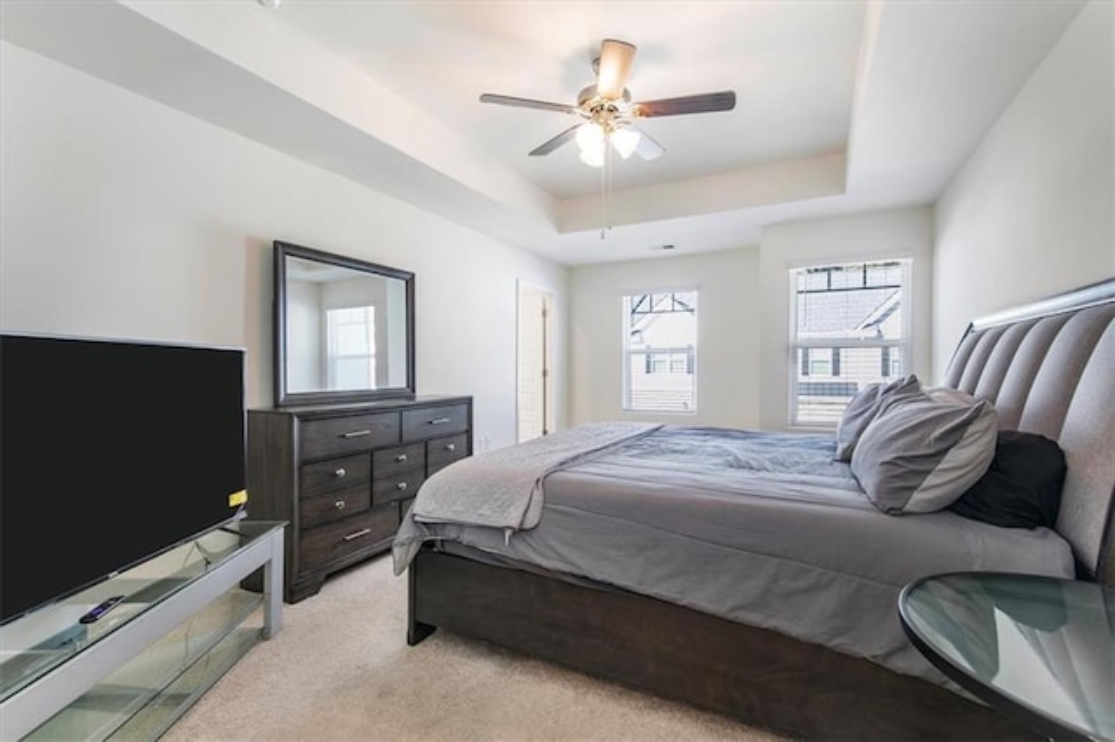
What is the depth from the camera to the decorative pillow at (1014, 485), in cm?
135.2
